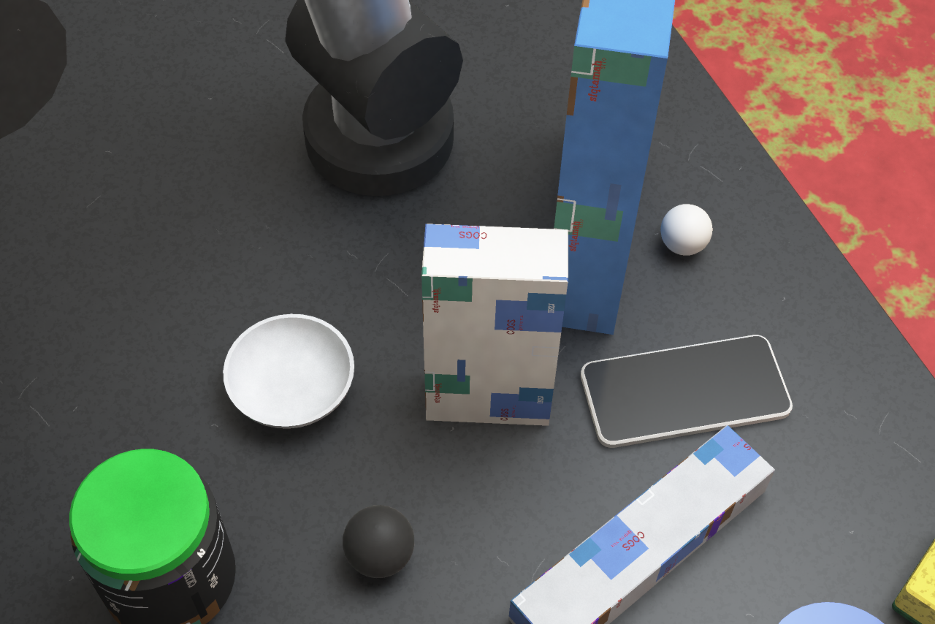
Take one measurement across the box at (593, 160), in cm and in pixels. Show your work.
Real span ≈ 5.3 cm
Edge pixels: (562, 156), (646, 167)
Span in pixels = √((646 - 562)² + (167 - 156)²) = 85 px
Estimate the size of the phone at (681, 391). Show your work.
Real span ≈ 14.5 cm
Edge pixels: (589, 407), (780, 374)
Span in pixels = √((780 - 589)² + (407 - 374)²) = 194 px
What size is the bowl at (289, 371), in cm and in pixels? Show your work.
Real span ≈ 9.3 cm
Edge pixels: (223, 371), (353, 371)
Span in pixels = 353 - 223 = 130 px
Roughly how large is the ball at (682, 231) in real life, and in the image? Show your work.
Real span ≈ 3.9 cm
Edge pixels: (663, 241), (709, 218)
Span in pixels = √((709 - 663)² + (241 - 218)²) = 51 px
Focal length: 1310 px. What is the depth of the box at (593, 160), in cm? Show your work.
Depth = focal length × real span / span in pixels = 1310 × 5.3 / 85 = 81.7 cm
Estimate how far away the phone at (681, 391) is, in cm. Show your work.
Depth = focal length × real span / span in pixels = 1310 × 14.5 / 194 = 97.9 cm
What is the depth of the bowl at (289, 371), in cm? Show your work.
Depth = focal length × real span / span in pixels = 1310 × 9.3 / 130 = 93.7 cm
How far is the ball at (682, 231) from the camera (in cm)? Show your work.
Depth = focal length × real span / span in pixels = 1310 × 3.9 / 51 = 100.2 cm
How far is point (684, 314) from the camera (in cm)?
100.1
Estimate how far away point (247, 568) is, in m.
0.89
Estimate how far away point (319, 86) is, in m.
1.08
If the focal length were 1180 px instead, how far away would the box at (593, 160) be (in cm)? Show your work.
Depth = focal length × real span / span in pixels = 1180 × 5.3 / 85 = 73.6 cm
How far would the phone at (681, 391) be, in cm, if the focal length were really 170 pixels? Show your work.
Depth = focal length × real span / span in pixels = 170 × 14.5 / 194 = 12.7 cm
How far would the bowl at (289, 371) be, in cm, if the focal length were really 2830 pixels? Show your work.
Depth = focal length × real span / span in pixels = 2830 × 9.3 / 130 = 202.5 cm
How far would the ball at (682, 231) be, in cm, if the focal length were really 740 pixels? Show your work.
Depth = focal length × real span / span in pixels = 740 × 3.9 / 51 = 56.6 cm
